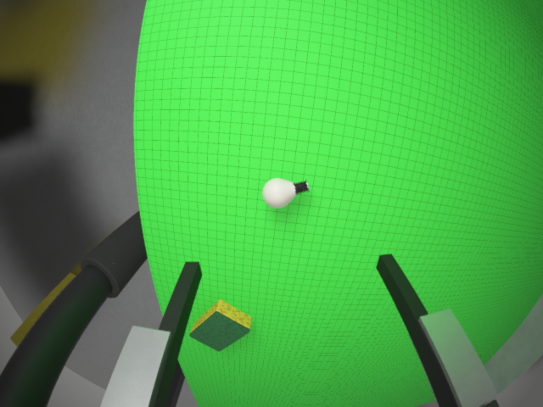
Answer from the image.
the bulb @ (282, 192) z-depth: 22 centimetres.
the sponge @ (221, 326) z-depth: 30 centimetres.
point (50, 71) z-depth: 72 centimetres.
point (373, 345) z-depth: 36 centimetres.
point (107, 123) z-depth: 84 centimetres.
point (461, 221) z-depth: 25 centimetres.
